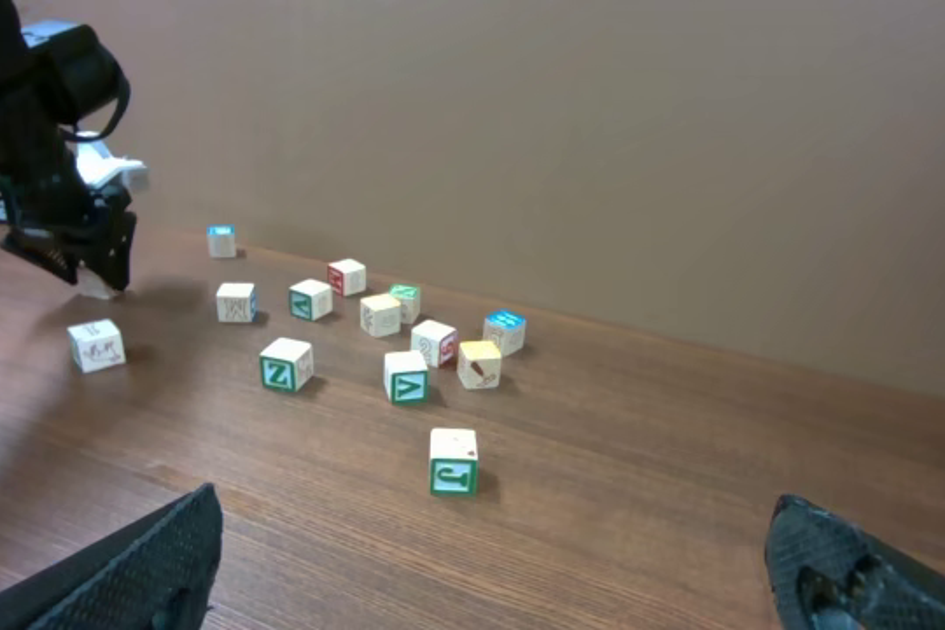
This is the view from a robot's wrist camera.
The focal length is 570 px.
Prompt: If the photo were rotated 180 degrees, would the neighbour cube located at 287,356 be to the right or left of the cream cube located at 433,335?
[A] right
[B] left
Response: A

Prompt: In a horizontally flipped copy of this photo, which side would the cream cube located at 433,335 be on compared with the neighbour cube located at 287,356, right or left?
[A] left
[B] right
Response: A

